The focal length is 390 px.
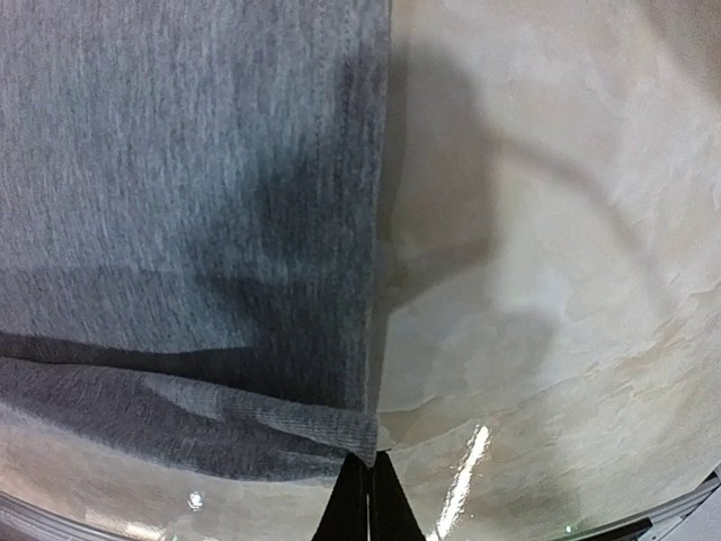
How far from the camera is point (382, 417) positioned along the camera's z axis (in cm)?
14.9

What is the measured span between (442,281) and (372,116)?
0.181 feet

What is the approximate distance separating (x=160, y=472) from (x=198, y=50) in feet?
0.67

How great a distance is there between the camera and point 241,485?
177mm

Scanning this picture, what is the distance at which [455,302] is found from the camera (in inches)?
4.88

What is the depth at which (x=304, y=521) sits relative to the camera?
0.653ft

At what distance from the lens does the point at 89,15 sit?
2.96 inches

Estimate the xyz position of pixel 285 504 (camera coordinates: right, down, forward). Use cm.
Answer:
(-4.3, 13.2, 18.7)

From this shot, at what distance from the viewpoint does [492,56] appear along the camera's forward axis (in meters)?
0.09

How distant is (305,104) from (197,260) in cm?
5.7

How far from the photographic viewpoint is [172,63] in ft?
0.28

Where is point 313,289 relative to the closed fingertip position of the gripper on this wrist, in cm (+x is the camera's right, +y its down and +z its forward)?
(-1.6, -4.7, 2.3)

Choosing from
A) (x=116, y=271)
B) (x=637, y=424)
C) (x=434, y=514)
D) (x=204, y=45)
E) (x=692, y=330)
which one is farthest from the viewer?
(x=434, y=514)

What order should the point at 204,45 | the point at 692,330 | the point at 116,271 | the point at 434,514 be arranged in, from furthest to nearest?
the point at 434,514, the point at 692,330, the point at 116,271, the point at 204,45

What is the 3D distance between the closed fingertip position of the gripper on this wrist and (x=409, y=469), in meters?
0.09

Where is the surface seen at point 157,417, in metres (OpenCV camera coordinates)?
(-0.084, 0.061, 0.136)

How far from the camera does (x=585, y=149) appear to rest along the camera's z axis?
100mm

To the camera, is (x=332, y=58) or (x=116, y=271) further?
(x=116, y=271)

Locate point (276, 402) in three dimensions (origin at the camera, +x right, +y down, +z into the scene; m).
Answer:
(-0.029, 0.045, 0.123)

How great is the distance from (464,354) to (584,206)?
0.07 meters

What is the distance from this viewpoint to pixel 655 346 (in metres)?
0.14

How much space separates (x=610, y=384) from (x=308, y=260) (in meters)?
0.15

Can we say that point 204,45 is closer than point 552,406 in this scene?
Yes

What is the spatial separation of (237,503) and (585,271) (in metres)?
0.21

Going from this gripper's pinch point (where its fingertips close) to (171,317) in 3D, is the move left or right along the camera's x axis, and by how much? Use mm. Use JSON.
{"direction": "left", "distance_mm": 66}

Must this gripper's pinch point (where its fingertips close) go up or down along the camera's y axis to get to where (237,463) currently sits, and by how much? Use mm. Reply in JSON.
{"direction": "down", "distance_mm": 26}

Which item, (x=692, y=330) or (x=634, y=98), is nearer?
(x=634, y=98)
